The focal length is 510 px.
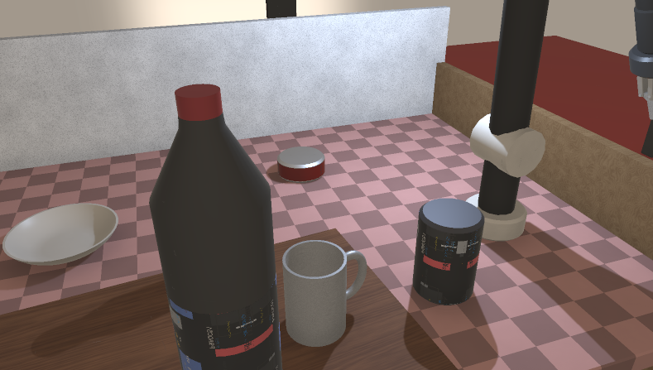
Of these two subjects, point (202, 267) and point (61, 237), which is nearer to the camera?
point (202, 267)

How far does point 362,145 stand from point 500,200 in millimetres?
371

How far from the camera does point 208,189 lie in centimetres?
33.8

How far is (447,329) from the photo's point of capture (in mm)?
576

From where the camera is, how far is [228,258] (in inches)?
13.94

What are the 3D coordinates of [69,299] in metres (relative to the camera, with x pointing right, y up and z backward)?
(-0.314, -0.140, -0.620)

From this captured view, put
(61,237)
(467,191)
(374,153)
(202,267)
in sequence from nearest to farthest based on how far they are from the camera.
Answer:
(202,267), (61,237), (467,191), (374,153)

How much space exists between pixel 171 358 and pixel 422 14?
0.837 m

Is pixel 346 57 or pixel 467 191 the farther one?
pixel 346 57

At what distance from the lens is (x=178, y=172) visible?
34.0 cm

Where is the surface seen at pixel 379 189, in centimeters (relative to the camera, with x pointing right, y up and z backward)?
(9.0, -0.8, -86.2)

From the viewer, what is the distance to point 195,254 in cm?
34.9

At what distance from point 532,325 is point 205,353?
1.240 feet

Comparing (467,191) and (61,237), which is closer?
(61,237)

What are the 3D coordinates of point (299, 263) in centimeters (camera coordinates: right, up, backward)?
(-3.1, -8.8, -57.1)

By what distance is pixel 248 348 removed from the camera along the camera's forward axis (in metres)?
0.400

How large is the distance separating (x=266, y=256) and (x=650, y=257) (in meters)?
0.573

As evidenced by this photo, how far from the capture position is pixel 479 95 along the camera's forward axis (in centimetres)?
99.5

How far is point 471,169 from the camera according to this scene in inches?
36.53

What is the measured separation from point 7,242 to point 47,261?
90 mm

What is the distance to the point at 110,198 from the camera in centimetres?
84.3

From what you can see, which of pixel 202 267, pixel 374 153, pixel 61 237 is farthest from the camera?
pixel 374 153

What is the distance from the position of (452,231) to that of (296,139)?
554mm
